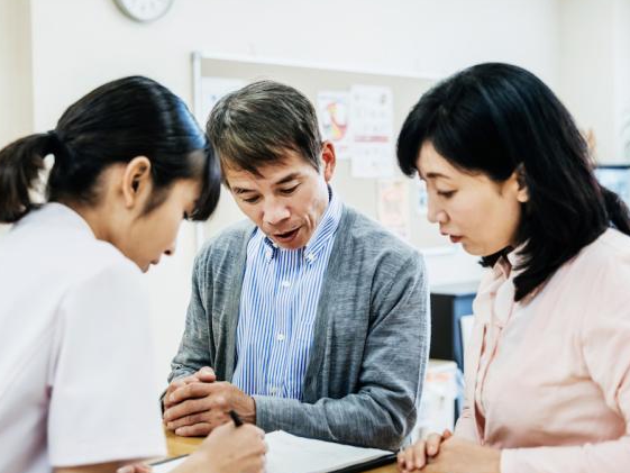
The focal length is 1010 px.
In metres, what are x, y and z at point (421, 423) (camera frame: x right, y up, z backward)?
(0.53, -0.92, -4.95)

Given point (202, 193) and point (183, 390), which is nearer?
point (202, 193)

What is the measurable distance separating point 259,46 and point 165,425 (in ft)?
10.8

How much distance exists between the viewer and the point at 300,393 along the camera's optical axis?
6.60 ft

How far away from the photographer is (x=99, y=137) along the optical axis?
1.32 metres

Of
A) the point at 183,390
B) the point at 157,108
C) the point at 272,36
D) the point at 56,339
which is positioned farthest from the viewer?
the point at 272,36

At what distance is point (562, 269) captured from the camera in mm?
1558

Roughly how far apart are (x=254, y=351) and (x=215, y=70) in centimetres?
286

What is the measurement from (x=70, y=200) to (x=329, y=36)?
13.6 feet

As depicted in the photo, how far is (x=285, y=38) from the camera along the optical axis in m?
5.09

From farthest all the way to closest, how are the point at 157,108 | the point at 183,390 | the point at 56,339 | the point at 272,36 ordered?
the point at 272,36, the point at 183,390, the point at 157,108, the point at 56,339

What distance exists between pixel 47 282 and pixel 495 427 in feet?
2.57

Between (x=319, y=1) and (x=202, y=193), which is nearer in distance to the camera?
(x=202, y=193)

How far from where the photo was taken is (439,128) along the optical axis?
1588 millimetres

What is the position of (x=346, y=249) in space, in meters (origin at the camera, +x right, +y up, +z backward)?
(0.06, -0.03, -2.02)

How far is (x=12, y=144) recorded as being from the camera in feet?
4.38

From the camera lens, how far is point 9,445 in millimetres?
1148

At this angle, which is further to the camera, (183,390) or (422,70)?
(422,70)

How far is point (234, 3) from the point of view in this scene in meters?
4.84

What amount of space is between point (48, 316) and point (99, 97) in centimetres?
35

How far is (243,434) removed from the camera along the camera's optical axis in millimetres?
1483

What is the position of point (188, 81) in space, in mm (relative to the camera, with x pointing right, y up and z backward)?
(-586, 715, -4645)

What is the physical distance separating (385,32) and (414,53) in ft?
0.88
